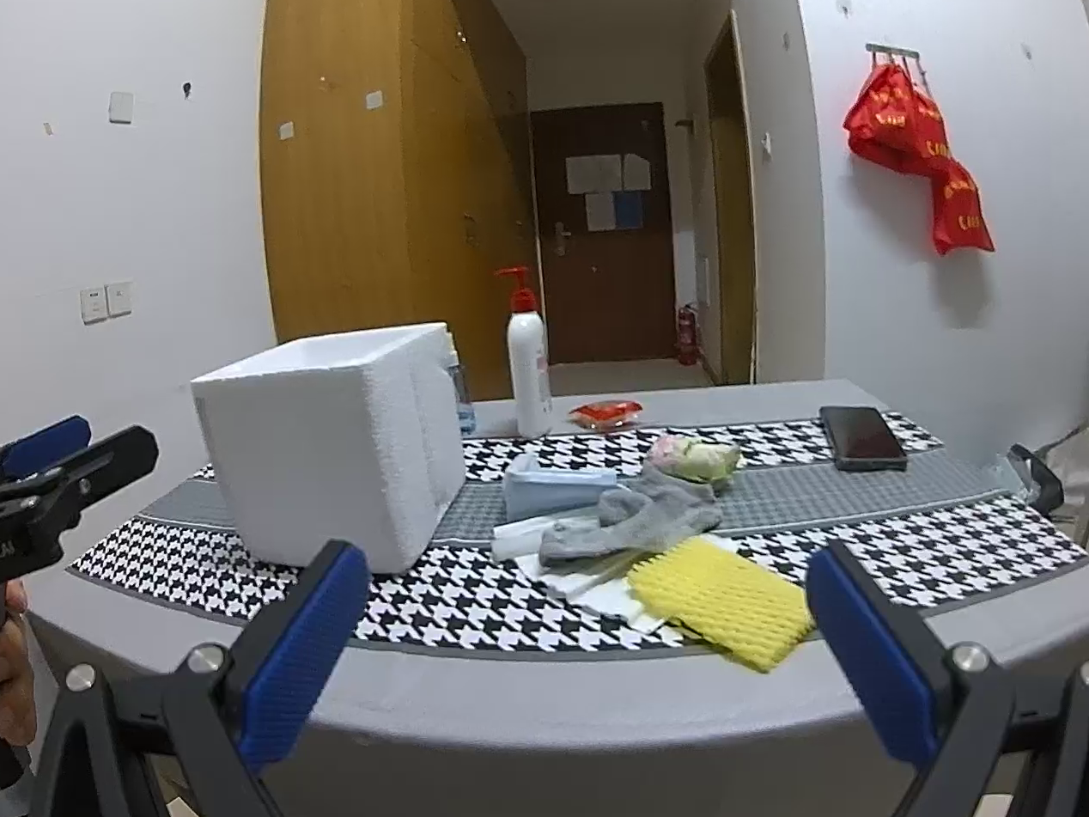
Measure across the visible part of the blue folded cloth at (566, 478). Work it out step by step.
Real span ≈ 9.1 cm
Endpoints: (502, 491), (611, 470)
Span in pixels = √((611 - 502)² + (491 - 470)²) = 111 px
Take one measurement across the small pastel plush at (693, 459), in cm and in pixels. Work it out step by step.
Real span ≈ 8.1 cm
Endpoints: (649, 450), (735, 469)
Span in pixels = √((735 - 649)² + (469 - 450)²) = 88 px
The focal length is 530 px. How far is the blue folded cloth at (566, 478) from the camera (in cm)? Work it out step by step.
Depth = focal length × real span / span in pixels = 530 × 9.1 / 111 = 43.5 cm
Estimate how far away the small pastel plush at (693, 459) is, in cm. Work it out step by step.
Depth = focal length × real span / span in pixels = 530 × 8.1 / 88 = 48.8 cm
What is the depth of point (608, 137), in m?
3.756
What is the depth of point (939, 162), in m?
1.178
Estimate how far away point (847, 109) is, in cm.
125.9
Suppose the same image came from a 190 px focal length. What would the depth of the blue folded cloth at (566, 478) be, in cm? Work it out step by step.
Depth = focal length × real span / span in pixels = 190 × 9.1 / 111 = 15.6 cm
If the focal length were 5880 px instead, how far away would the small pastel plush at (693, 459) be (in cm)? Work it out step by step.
Depth = focal length × real span / span in pixels = 5880 × 8.1 / 88 = 541.2 cm
